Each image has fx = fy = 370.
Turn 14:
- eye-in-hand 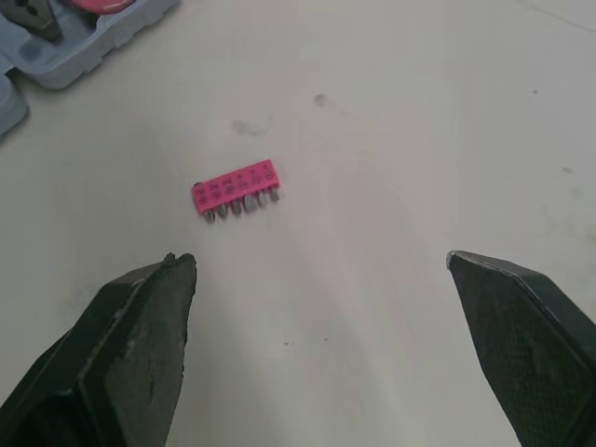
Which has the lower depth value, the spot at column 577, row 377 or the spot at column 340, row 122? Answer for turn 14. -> spot at column 577, row 377
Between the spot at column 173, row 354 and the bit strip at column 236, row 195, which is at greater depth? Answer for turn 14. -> bit strip at column 236, row 195
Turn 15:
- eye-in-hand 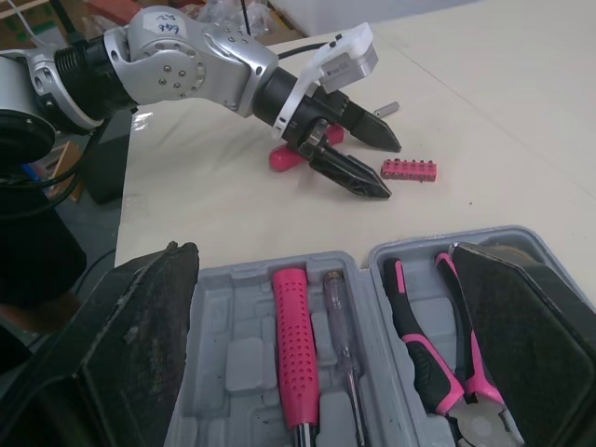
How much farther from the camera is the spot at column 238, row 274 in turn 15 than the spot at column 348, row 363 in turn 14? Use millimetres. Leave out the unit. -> 90
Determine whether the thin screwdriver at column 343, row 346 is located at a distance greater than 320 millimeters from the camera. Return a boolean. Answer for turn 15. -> false
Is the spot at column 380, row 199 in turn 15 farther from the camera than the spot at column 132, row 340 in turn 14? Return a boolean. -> true
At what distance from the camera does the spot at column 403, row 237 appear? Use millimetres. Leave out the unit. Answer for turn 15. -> 285
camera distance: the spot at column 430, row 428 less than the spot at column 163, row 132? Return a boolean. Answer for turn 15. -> true
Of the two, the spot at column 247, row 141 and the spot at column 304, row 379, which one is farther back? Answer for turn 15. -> spot at column 247, row 141
